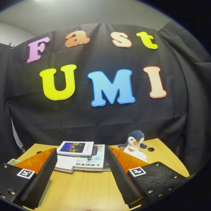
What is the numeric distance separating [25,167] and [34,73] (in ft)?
3.06

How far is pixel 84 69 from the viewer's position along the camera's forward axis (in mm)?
735

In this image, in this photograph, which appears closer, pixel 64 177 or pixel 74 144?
pixel 64 177

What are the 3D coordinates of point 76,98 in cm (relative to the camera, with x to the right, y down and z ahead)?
(-22.2, -6.1, 75.1)

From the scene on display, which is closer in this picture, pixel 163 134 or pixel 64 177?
pixel 64 177

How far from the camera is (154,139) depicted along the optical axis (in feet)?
2.44

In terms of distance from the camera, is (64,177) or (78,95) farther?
(78,95)

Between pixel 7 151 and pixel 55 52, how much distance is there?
4.046 feet

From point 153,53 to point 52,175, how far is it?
4.301ft

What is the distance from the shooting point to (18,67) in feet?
2.14

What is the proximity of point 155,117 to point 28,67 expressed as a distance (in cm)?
126.9

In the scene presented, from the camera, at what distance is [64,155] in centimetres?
47.8

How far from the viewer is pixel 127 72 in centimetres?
75.4

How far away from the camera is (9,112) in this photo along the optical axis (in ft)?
2.17

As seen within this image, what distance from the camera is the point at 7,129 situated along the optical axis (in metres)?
0.60

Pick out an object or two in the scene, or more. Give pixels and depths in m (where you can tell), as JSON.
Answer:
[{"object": "plush penguin", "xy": [135, 141], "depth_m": 0.512}, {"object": "wooden table", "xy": [78, 191]}]

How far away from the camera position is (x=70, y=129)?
0.77m

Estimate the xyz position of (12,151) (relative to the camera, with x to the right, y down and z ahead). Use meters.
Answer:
(-0.929, 0.563, 0.570)
